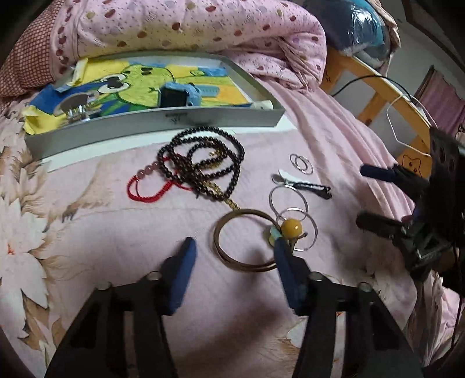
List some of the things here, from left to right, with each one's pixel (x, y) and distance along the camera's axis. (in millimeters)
red string bracelet: [148, 169], 144 mm
dark bead necklace: [189, 172], 155 mm
gray shallow box: [244, 119], 219 mm
small silver ring: [293, 157], 227 mm

